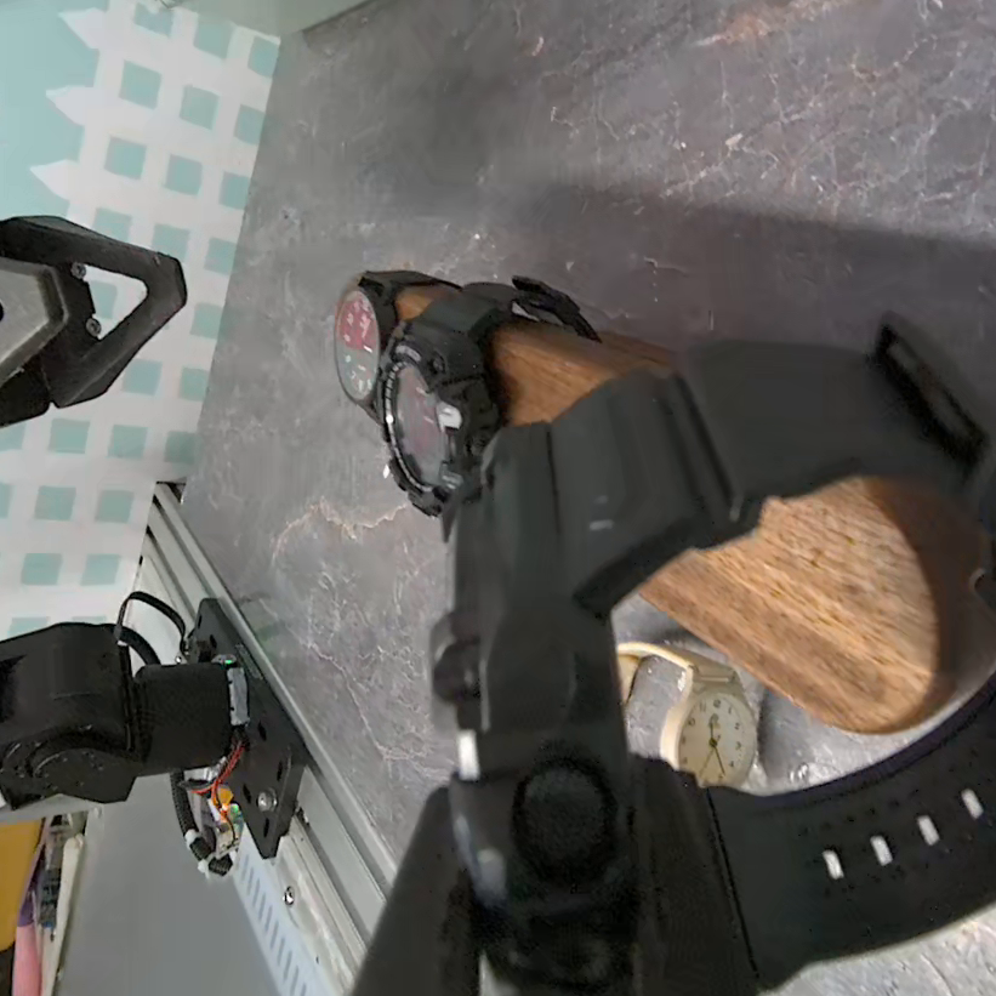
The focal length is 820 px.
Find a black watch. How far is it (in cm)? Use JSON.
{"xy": [433, 399], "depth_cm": 23.3}
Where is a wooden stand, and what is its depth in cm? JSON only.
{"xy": [837, 602], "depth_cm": 15.1}
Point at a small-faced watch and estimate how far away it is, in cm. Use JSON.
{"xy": [709, 744], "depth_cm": 24.0}
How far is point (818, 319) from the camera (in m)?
0.258
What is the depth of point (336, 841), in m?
0.445
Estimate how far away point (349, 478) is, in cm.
48.9
